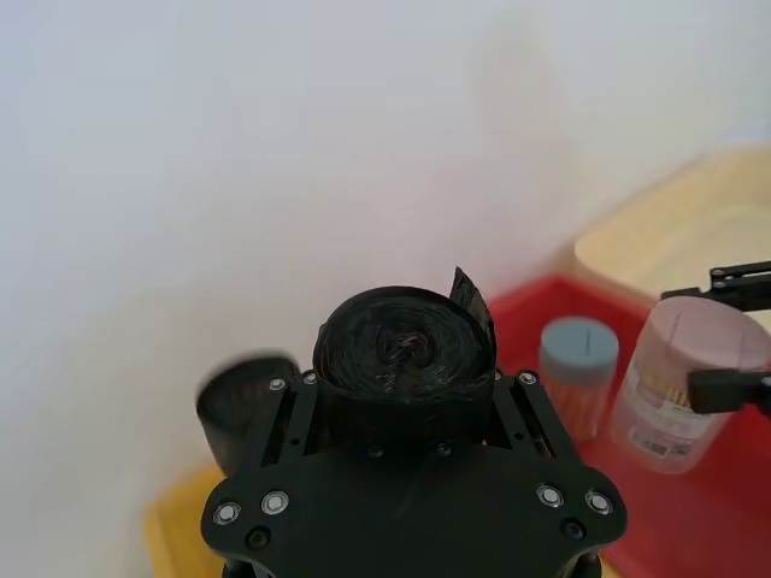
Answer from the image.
Measured across, the taller black roll located at (402, 354) comes to 0.052 metres.
